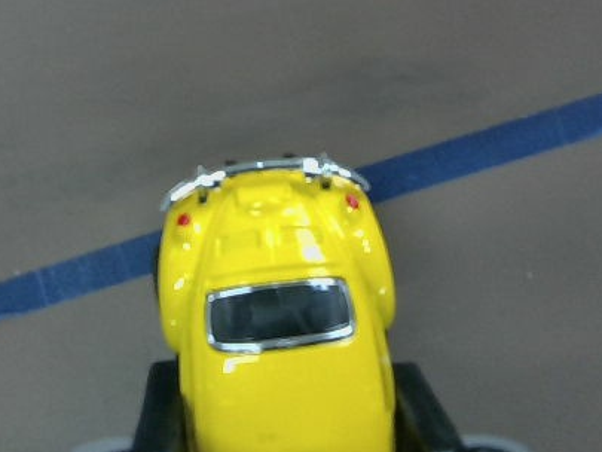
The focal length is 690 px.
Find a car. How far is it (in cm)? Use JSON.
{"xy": [275, 280], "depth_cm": 12.3}
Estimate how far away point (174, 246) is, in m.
0.131
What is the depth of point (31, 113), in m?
0.160
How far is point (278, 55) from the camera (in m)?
0.159
